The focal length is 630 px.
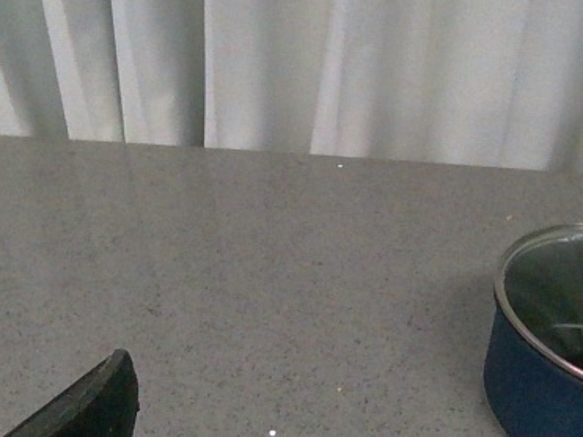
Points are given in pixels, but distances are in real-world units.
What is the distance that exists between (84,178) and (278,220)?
24.2cm

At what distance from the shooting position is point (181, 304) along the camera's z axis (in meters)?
0.506

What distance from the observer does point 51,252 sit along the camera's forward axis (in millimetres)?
579

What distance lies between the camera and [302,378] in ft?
1.405

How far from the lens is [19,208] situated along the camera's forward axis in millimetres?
655

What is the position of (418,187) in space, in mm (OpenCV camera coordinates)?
(140, -33, 687)

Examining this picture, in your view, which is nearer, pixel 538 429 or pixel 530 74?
pixel 538 429

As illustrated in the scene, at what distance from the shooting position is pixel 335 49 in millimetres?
665

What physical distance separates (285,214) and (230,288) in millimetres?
135

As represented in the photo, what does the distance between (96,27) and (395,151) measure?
0.365 metres

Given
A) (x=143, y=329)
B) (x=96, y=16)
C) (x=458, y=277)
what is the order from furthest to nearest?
(x=96, y=16)
(x=458, y=277)
(x=143, y=329)

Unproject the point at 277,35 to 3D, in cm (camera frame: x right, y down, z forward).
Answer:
(-1.5, -19.7, 68.6)

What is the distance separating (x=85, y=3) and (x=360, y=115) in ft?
1.051

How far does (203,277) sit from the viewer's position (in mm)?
539

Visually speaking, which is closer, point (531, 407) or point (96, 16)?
point (531, 407)

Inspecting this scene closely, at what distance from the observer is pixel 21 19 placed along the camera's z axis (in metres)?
0.740

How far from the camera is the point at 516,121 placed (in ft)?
2.300

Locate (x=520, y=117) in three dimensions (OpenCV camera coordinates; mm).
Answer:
(259, -114, 698)

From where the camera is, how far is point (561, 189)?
679 mm

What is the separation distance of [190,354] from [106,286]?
119 mm

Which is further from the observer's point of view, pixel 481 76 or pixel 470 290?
pixel 481 76

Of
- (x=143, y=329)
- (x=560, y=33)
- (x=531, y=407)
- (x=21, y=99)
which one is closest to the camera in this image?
(x=531, y=407)

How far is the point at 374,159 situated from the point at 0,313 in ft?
1.447
